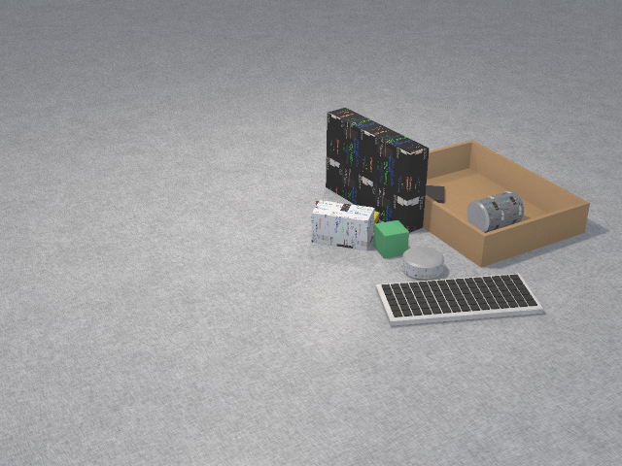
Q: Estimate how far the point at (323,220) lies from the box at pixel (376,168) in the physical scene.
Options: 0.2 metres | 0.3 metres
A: 0.2 metres
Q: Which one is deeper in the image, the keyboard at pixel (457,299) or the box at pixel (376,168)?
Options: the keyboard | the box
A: the box
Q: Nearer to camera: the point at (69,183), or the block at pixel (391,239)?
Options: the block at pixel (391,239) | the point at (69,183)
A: the block at pixel (391,239)
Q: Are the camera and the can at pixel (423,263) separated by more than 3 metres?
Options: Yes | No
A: No
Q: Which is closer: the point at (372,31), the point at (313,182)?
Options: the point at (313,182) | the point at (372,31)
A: the point at (313,182)
